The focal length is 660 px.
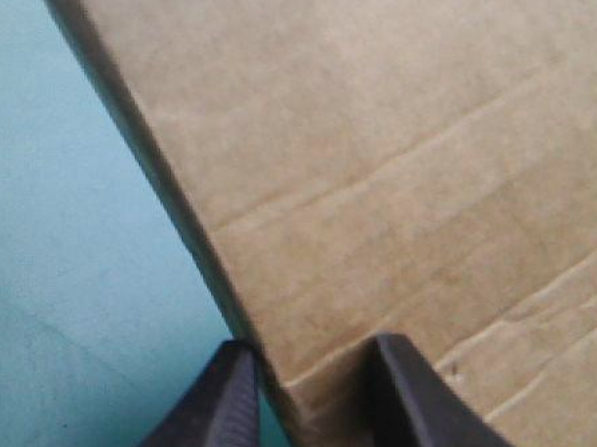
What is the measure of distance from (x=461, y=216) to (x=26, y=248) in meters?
0.29

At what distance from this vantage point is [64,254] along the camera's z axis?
1.186 ft

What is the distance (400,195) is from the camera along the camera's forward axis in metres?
0.12

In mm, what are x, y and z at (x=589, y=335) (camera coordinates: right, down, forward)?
(60, 23, 137)

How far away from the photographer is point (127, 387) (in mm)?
337

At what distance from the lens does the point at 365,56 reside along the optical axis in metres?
0.11

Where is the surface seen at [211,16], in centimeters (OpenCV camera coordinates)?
(-1.3, -3.1, 9.8)

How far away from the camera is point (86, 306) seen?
1.151ft

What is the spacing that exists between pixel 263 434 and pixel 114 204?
15.4 centimetres

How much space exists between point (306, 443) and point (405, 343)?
0.081 ft

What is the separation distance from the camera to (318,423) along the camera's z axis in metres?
0.11

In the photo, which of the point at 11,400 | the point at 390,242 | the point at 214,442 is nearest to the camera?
the point at 214,442

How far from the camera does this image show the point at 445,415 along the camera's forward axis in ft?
0.29

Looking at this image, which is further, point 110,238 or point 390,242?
point 110,238

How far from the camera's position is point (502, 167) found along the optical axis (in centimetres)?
12.3

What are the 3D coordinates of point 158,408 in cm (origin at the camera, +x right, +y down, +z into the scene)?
(-7.0, 9.3, 33.6)

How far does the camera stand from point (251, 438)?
105 millimetres

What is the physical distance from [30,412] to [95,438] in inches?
1.29

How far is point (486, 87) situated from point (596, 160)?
0.102ft

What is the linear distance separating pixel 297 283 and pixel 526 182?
0.05m

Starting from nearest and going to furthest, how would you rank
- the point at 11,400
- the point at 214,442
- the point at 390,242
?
the point at 214,442 → the point at 390,242 → the point at 11,400

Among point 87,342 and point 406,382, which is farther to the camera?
point 87,342

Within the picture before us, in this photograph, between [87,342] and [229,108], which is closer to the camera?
[229,108]
